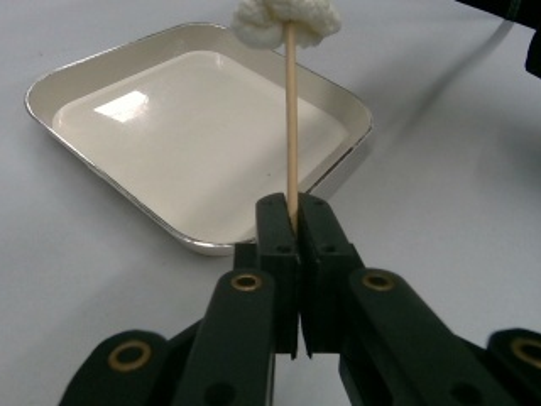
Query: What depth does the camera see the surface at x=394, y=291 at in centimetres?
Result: Its depth is about 6.8cm.
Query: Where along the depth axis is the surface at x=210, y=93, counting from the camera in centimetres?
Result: It's about 23.4cm away.
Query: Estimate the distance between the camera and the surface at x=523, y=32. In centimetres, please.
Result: 41.0cm.
